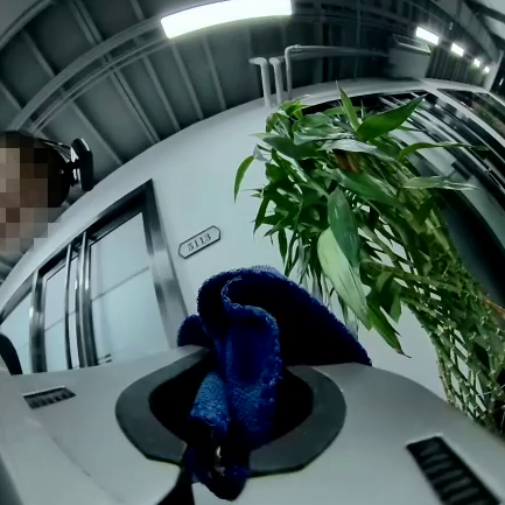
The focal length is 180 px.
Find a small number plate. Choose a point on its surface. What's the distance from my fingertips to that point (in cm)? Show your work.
Where the fingertips would meet: pixel (226, 331), depth ≈ 10.7 cm
Small number plate: pixel (201, 242), depth ≈ 98.2 cm
Ahead = object depth − fingertip depth = 98.2 − 10.7 = 87.5 cm
Right of the fingertips ≈ -19.8 cm
Down from the fingertips ≈ -8.8 cm
Straight-line distance = √(ahead² + right² + down²) = √(87.5² + (-19.8)² + (-8.8)²) = 90.1 cm
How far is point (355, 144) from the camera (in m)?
0.214
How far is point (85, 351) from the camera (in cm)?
85.0
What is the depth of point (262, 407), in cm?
6.1
